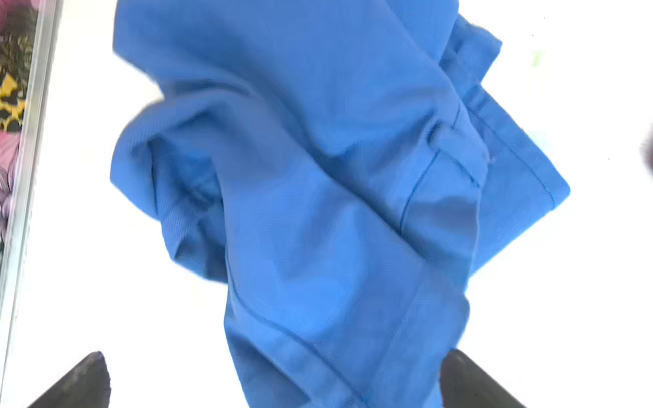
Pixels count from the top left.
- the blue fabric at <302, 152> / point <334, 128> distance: 2.8 cm
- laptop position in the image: laptop not found
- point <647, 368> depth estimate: 29.0 cm
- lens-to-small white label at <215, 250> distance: no small white label in this image
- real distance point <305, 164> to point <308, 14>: 7.3 cm
